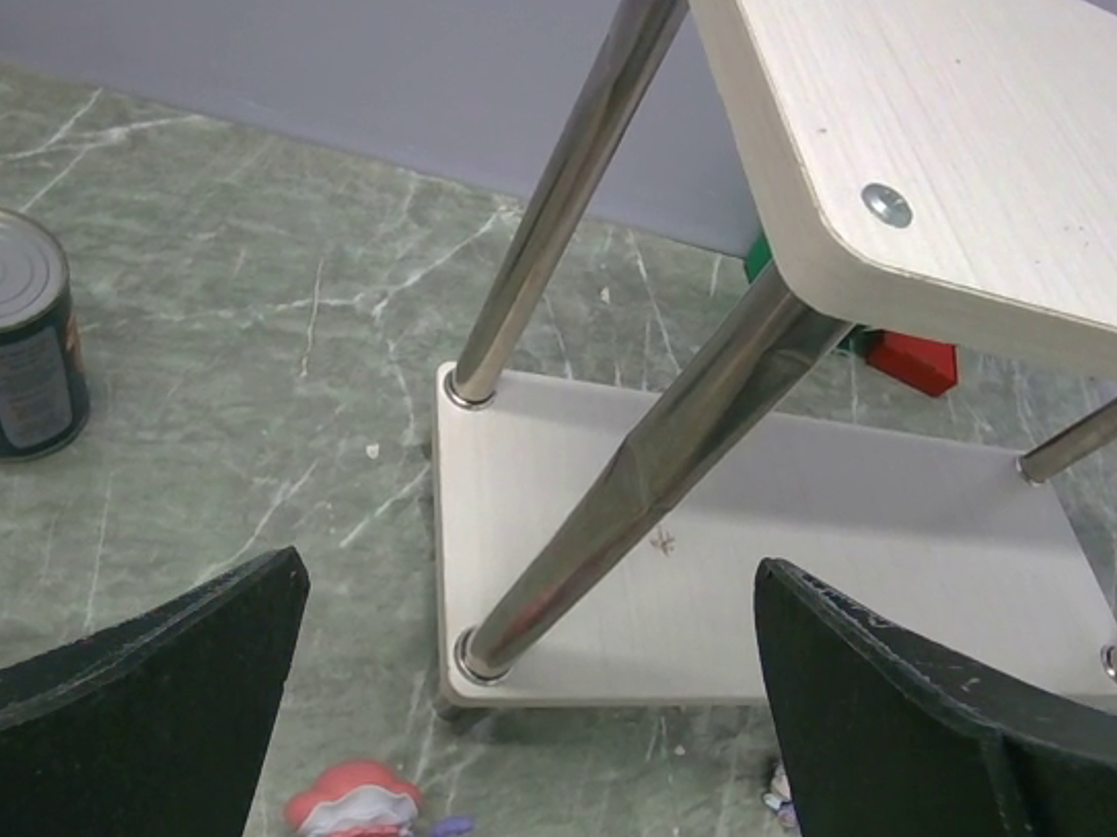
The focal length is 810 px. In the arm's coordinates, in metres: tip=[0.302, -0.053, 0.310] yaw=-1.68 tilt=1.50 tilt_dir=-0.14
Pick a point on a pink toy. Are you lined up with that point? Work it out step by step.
Pink toy: at (361, 805)
Where the gripper would land if it went straight down: (324, 827)
Gap right in the image ≈ 0.013 m
Gap up in the image ≈ 0.009 m
Image right, in the arm's axes = (cos(yaw), sin(yaw)) = (cos(-1.68), sin(-1.68)) = (-0.109, -0.994)
Image up, in the arm's axes = (-sin(yaw), cos(yaw)) = (0.994, -0.109)
Move = gap right × image right + gap up × image up = 0.013 × (-0.109, -0.994) + 0.009 × (0.994, -0.109) = (0.008, -0.014) m
Goal = tip + move = (0.302, -0.053) + (0.008, -0.014) = (0.310, -0.067) m
Length of the move = √(0.008² + (-0.014)²) = 0.016 m
Lined up (within 0.02 m)? 0.016 < 0.02, so yes
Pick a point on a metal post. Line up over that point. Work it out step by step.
Metal post: at (653, 7)
Where the gripper would land if it went straight down: (324, 827)
Gap right in the image ≈ 0.032 m
Gap up in the image ≈ 0.214 m
Image right, in the arm's axes = (cos(yaw), sin(yaw)) = (cos(-1.68), sin(-1.68)) = (-0.109, -0.994)
Image up, in the arm's axes = (-sin(yaw), cos(yaw)) = (0.994, -0.109)
Move = gap right × image right + gap up × image up = 0.032 × (-0.109, -0.994) + 0.214 × (0.994, -0.109) = (0.209, -0.055) m
Goal = tip + move = (0.302, -0.053) + (0.209, -0.055) = (0.511, -0.108) m
Length of the move = √(0.209² + (-0.055)²) = 0.216 m
Lined up before moving (within 0.02 m)? 0.216 ≥ 0.02, so no
